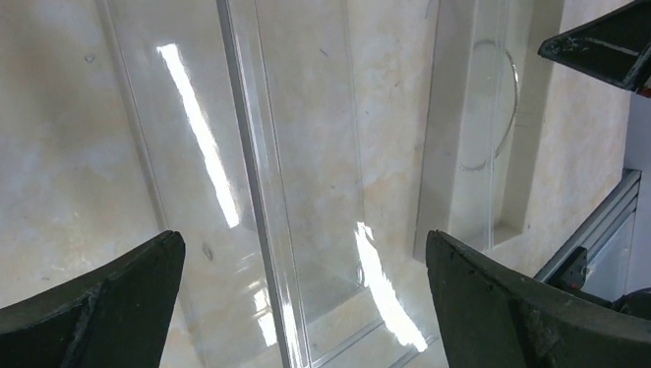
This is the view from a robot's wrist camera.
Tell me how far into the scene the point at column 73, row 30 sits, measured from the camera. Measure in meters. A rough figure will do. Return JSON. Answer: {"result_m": 0.17}
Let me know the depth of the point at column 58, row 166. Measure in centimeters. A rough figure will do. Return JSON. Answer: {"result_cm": 18}
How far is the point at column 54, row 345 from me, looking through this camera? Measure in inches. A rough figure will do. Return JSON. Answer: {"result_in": 3}
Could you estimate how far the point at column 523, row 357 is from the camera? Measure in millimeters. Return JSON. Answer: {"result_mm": 85}
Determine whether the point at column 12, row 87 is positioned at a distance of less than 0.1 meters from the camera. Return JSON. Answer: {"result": false}
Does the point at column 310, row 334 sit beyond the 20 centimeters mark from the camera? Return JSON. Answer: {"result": true}
